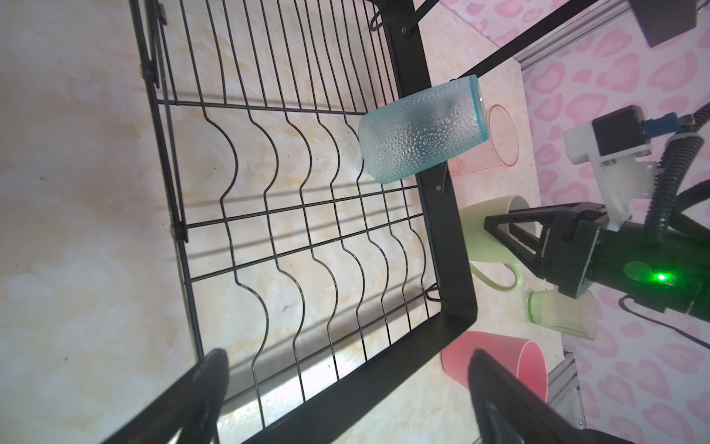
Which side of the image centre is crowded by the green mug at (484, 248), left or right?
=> right
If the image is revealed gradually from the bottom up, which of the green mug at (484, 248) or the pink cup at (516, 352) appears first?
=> the pink cup
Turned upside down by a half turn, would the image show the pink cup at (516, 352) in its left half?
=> yes
